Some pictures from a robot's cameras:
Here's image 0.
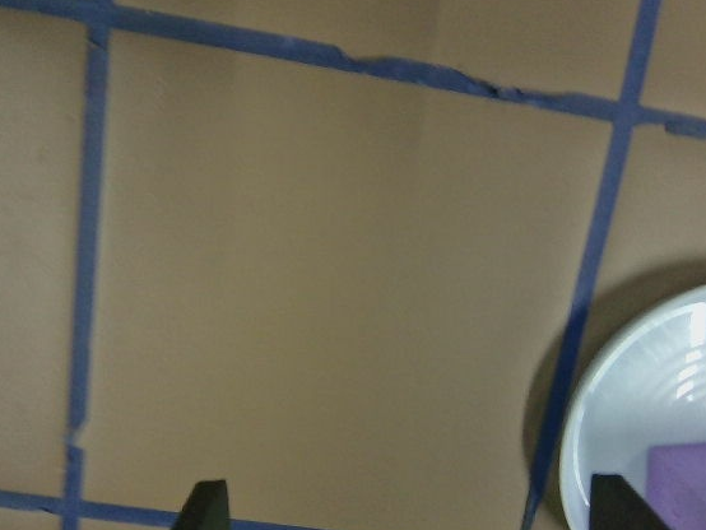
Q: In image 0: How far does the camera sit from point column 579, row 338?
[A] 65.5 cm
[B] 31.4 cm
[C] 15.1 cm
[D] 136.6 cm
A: B
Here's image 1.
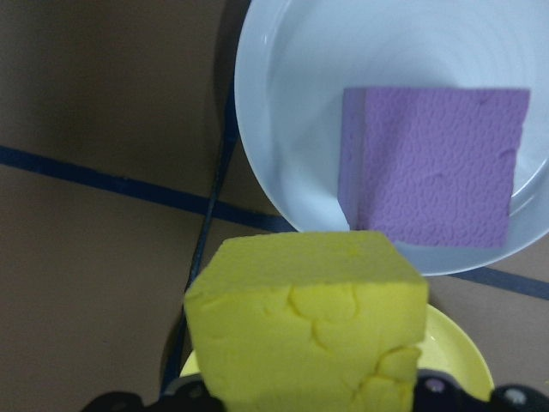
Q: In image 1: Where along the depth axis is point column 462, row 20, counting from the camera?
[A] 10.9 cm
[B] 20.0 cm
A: B
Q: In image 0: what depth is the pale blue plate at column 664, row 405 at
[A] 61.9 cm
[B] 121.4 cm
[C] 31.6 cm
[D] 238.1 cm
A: C
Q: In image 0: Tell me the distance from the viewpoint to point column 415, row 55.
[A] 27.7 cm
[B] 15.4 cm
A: A
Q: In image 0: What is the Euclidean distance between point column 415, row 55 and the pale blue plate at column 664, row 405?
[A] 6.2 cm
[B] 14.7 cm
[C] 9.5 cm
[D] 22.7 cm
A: D
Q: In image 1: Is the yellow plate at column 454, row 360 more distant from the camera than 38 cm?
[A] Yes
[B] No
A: B
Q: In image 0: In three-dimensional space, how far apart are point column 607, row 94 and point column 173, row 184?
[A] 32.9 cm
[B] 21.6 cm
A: B
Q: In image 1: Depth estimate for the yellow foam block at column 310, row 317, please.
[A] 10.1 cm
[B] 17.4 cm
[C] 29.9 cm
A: A
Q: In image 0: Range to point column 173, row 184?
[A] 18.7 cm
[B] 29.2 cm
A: B
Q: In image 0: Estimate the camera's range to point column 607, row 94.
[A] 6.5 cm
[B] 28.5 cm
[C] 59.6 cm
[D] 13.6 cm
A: B
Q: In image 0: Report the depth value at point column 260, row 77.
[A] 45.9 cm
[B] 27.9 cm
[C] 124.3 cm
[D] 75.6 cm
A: B
